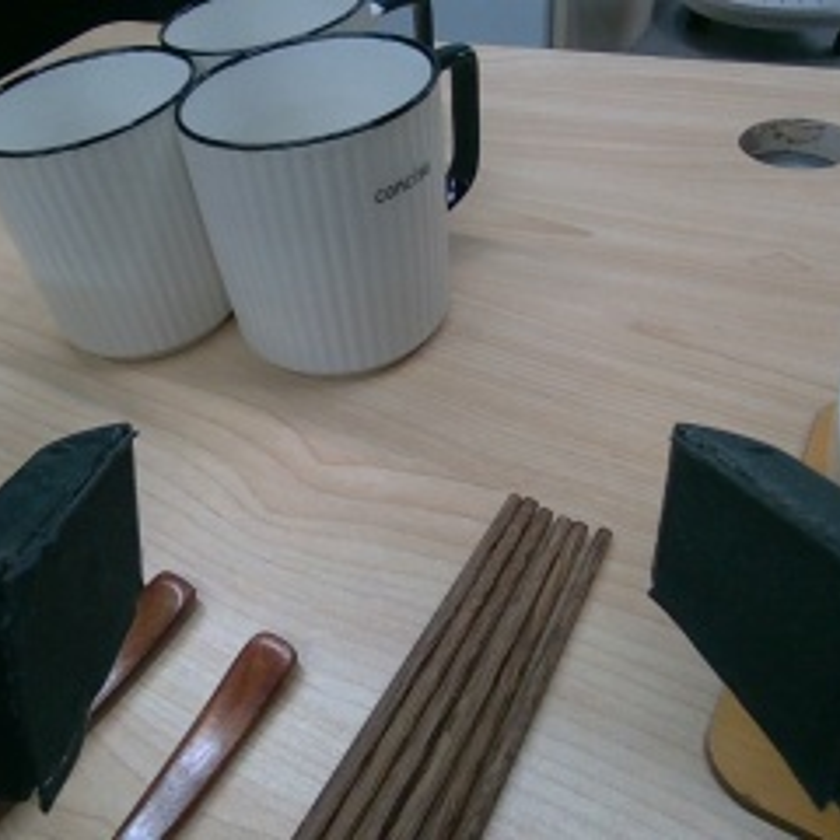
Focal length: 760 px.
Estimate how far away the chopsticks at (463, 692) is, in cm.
18.6
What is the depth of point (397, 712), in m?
0.191
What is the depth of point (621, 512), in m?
0.225
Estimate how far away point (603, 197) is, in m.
0.344
